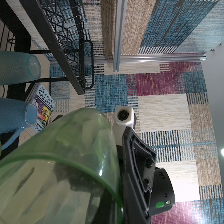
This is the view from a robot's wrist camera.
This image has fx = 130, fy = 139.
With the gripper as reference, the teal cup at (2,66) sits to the left.
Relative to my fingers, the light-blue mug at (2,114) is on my left.
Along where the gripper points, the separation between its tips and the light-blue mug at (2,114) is 0.177 meters.
